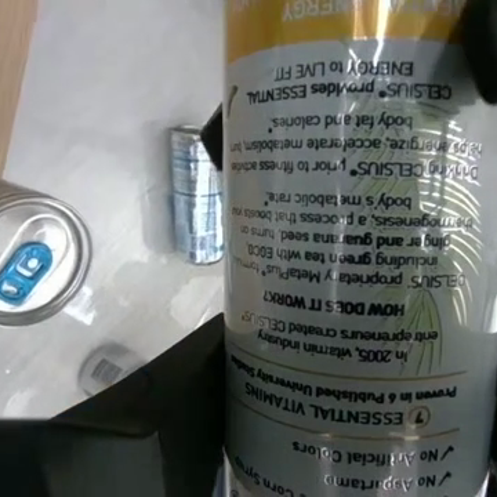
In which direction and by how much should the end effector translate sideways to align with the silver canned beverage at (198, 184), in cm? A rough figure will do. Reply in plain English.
The left/right displacement of the silver canned beverage at (198, 184) relative to the tool tip is 11 centimetres left.
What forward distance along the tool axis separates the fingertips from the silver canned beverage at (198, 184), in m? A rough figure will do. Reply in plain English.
In the pointing direction, the distance still to close between the jaws and the silver canned beverage at (198, 184) is 0.32 metres.
